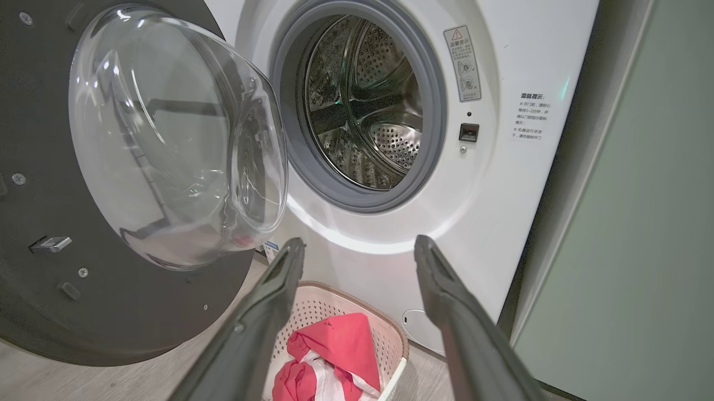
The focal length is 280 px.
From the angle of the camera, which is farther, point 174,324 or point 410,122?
point 410,122

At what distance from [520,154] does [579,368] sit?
0.36 meters

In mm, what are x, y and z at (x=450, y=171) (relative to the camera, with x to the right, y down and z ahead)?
(135, -45, 387)

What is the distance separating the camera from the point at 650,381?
1.158ft

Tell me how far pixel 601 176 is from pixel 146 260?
467 mm

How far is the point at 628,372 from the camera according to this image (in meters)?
0.37

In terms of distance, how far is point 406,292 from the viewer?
1.730 ft

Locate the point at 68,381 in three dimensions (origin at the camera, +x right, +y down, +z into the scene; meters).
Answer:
(-0.645, 0.402, 0.571)

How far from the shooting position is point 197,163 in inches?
10.39

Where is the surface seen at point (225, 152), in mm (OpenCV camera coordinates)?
(-140, -54, 292)

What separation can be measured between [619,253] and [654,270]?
0.132 ft

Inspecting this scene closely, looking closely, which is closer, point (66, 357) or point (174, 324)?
point (66, 357)

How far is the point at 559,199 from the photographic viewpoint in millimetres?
328

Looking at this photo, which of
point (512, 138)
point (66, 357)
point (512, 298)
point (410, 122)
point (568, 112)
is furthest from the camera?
point (410, 122)

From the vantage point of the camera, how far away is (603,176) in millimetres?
283

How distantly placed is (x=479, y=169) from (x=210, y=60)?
34.4 centimetres

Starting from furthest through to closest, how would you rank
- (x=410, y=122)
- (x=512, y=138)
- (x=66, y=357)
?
(x=410, y=122), (x=512, y=138), (x=66, y=357)

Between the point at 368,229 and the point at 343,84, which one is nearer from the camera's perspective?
the point at 368,229

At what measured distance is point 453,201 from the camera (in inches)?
15.87

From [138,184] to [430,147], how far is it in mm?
335

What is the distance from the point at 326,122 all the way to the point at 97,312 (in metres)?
0.58

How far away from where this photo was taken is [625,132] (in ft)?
0.84

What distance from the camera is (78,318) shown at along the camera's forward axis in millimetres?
189
